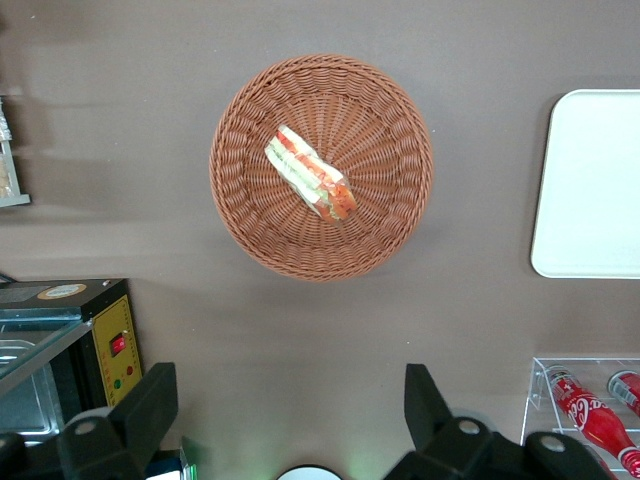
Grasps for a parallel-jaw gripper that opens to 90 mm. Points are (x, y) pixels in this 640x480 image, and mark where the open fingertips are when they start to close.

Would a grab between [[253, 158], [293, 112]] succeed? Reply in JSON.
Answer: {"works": false, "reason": "slips"}

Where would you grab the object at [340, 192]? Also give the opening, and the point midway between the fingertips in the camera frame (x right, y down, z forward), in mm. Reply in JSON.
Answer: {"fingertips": [[296, 208], [340, 154]], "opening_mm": 83, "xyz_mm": [-5, -76, 464]}

